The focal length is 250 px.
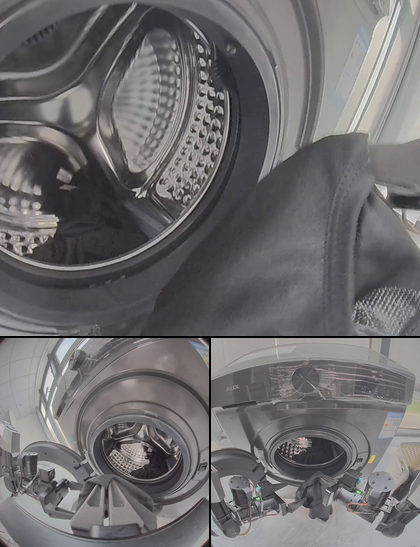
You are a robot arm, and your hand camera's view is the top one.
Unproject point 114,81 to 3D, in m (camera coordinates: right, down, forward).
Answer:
(-0.162, -0.152, 0.411)

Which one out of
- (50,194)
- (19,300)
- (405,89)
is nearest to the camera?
(19,300)

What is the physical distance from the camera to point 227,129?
0.33 meters

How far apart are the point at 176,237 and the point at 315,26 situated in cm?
31.3

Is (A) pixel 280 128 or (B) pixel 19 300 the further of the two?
(A) pixel 280 128

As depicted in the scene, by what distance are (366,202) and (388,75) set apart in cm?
221.9

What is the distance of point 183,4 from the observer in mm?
143

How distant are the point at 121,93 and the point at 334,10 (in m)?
0.35

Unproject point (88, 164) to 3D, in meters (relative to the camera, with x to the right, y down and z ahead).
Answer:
(-0.232, -0.010, 0.454)

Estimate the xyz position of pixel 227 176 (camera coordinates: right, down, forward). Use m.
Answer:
(0.023, 0.011, 0.336)

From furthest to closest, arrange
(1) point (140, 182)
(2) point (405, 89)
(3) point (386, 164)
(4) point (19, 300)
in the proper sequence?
(2) point (405, 89) → (1) point (140, 182) → (4) point (19, 300) → (3) point (386, 164)

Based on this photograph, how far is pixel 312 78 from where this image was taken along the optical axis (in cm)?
26.9

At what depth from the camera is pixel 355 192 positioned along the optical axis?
10.0 centimetres

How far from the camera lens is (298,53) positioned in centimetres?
23.7

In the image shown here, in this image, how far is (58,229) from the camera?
0.40m

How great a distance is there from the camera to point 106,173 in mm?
491

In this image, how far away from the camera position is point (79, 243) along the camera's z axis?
0.38 m

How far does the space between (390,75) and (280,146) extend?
81.74 inches

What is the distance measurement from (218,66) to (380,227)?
21.5 centimetres

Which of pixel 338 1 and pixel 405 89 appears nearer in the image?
pixel 338 1

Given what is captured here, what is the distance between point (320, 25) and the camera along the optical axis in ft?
0.75

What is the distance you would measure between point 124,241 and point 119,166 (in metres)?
0.16

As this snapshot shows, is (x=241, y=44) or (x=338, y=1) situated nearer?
(x=241, y=44)
